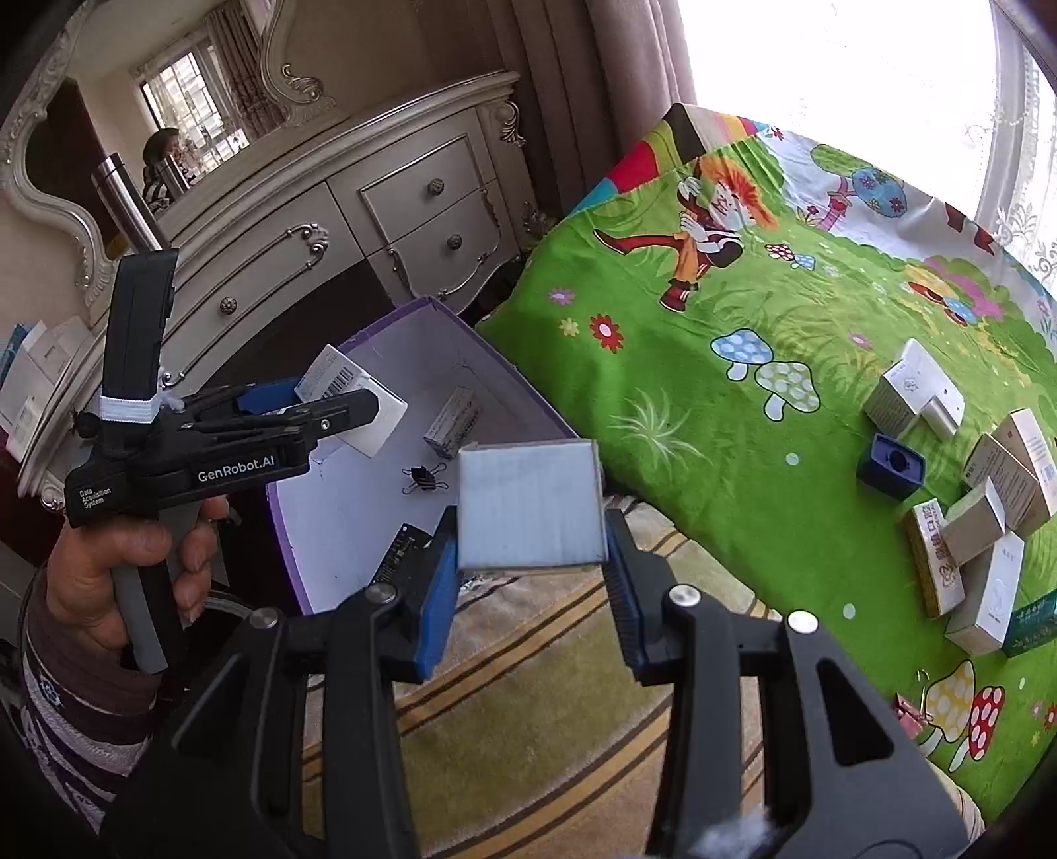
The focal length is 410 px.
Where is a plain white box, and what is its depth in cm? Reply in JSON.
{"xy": [532, 506], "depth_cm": 10.3}
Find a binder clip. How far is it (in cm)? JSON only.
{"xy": [423, 476], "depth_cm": 41.5}
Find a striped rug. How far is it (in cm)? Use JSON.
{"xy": [529, 694], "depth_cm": 12.8}
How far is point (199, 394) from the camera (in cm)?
18.6
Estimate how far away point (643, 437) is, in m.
0.270
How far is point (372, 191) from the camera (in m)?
0.504
